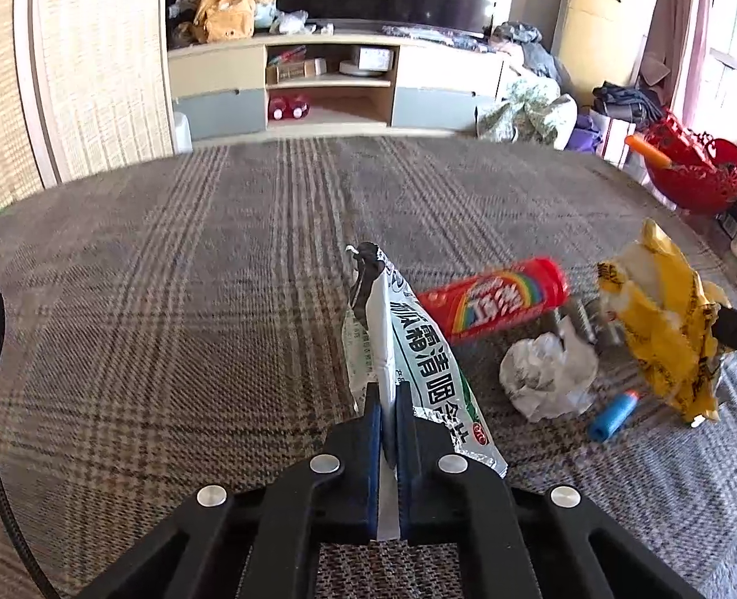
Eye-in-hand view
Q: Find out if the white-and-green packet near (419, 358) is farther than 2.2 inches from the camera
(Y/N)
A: Y
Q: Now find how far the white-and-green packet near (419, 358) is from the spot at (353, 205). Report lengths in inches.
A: around 7.7 inches
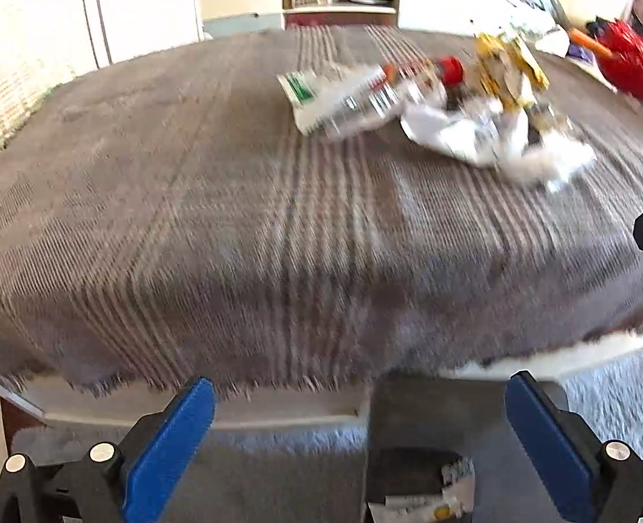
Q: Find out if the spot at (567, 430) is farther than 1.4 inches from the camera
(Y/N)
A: Y
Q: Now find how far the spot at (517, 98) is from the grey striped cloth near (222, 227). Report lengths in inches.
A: around 9.4 inches
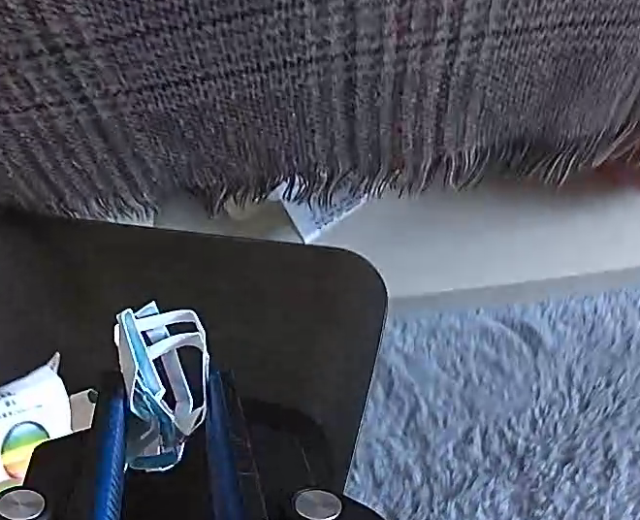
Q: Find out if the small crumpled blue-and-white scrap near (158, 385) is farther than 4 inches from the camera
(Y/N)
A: Y
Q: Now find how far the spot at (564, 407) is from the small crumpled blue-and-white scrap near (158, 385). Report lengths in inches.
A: around 14.8 inches
